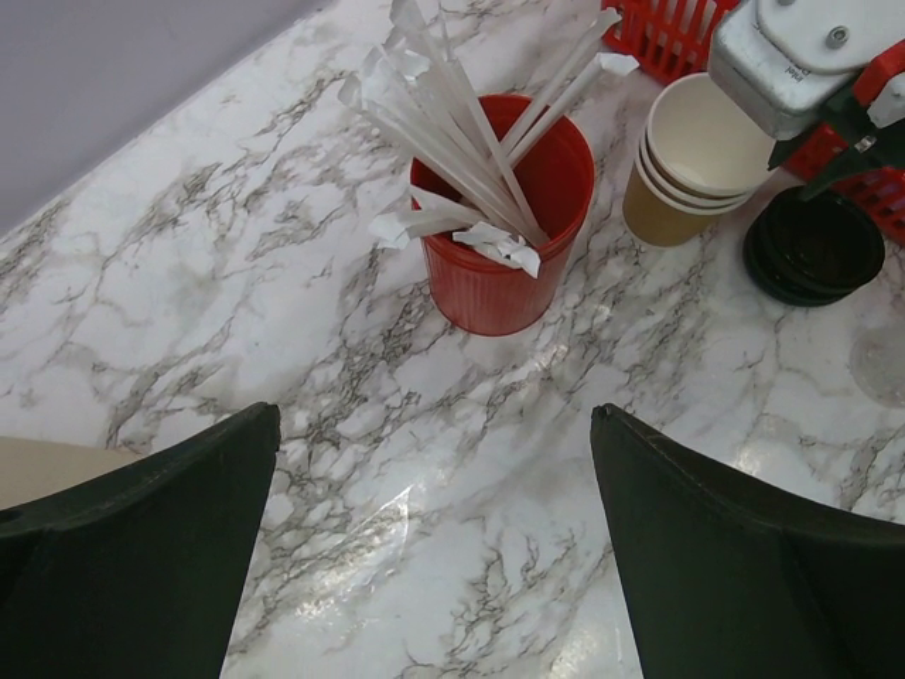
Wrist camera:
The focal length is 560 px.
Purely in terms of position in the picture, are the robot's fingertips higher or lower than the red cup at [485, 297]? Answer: Lower.
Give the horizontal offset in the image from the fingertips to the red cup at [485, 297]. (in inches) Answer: 1.0 inches right.
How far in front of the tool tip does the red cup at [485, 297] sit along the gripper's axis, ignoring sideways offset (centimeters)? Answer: 17.4 centimeters.
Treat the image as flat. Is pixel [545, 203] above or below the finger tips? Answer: Above.
